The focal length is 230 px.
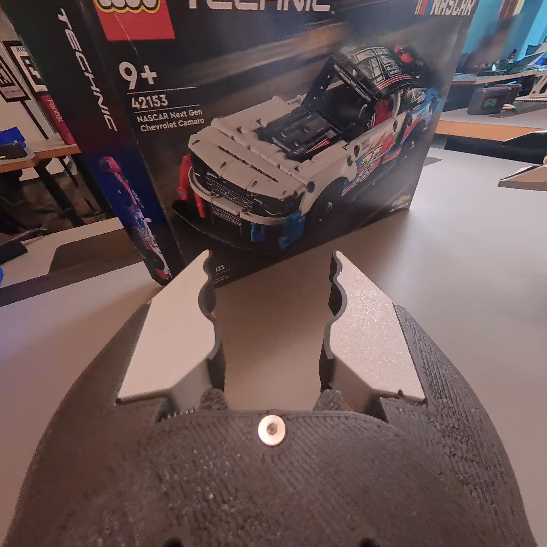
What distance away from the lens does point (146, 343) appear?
74 mm

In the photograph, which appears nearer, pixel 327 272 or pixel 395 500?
pixel 395 500

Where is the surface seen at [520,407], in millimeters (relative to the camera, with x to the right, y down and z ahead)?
(176, 95, 163)

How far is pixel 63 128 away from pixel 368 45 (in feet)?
5.102

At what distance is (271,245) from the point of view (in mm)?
284

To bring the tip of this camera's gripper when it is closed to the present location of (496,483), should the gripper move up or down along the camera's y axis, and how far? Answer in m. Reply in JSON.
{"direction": "down", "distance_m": 0.056}

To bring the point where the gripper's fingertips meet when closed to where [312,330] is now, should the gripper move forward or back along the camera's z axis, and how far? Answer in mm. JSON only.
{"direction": "forward", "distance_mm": 73}

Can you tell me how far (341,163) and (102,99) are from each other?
0.227m

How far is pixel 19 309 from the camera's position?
278 millimetres

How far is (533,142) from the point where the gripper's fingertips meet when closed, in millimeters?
303

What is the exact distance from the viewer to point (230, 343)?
0.725 feet

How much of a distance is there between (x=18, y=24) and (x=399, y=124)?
1.136ft

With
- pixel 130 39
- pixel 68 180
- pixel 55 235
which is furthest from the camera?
pixel 68 180

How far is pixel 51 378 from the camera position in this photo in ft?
0.676

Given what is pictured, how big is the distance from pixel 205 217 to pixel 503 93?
93.1cm

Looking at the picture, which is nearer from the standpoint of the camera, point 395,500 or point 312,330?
point 395,500

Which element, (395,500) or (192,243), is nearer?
(395,500)

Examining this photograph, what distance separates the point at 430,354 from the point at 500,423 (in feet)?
0.513

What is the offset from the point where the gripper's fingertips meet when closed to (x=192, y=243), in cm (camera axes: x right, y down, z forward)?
(-8.2, -1.6, 8.0)

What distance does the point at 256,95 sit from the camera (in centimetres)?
18.7

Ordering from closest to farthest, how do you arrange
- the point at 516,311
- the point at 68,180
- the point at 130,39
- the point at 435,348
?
the point at 435,348, the point at 130,39, the point at 516,311, the point at 68,180

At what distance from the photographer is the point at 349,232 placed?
0.354 m

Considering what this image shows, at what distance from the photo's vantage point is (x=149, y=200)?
0.201 meters

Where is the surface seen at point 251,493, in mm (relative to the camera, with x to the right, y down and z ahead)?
(-4, 40, 42)

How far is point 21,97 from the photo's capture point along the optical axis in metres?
1.726

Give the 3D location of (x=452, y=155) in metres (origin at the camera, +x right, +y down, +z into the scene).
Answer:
(0.473, -0.311, 0.605)

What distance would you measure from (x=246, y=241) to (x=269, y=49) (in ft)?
0.534
